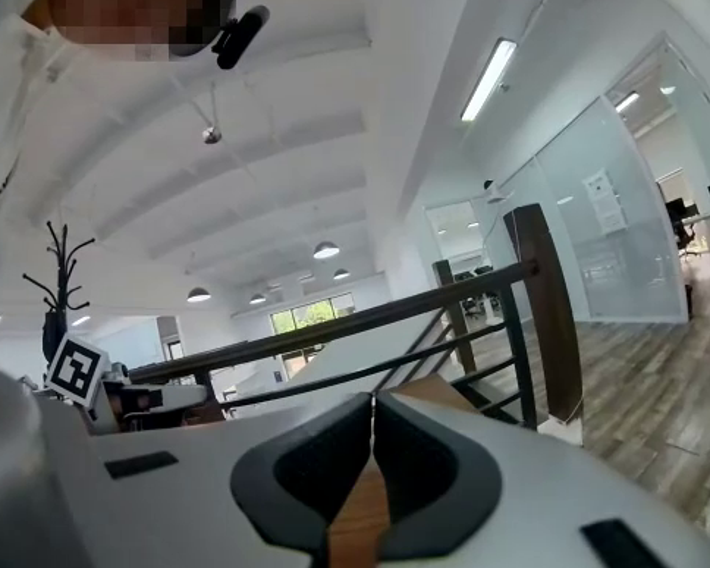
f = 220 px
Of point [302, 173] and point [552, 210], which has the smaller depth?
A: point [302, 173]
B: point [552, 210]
B: point [552, 210]
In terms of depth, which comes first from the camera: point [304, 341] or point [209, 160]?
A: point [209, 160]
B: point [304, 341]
B: point [304, 341]
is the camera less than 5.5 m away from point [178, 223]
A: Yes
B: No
A: Yes
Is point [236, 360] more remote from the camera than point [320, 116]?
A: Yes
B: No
B: No
